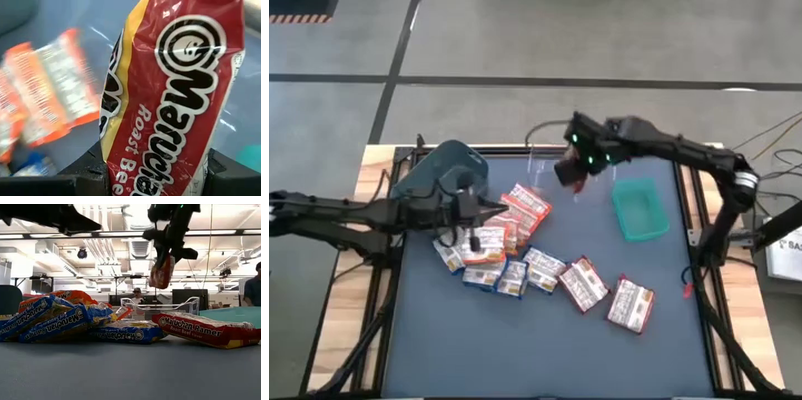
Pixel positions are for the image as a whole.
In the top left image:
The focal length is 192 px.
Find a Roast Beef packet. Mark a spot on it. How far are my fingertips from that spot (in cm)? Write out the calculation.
Where the fingertips would meet: at (149, 137), depth ≈ 10.9 cm
Roast Beef packet: at (170, 100), depth ≈ 6.2 cm
Forward = object depth − fingertip depth = 6.2 − 10.9 = -4.7 cm
Right of the fingertips ≈ 0.2 cm
Down from the fingertips ≈ -2.0 cm
Total distance = √(forward² + right² + down²) = √((-4.7)² + 0.2² + (-2.0)²) = 5.1 cm
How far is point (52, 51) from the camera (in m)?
0.275
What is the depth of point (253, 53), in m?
0.268
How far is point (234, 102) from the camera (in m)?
0.272
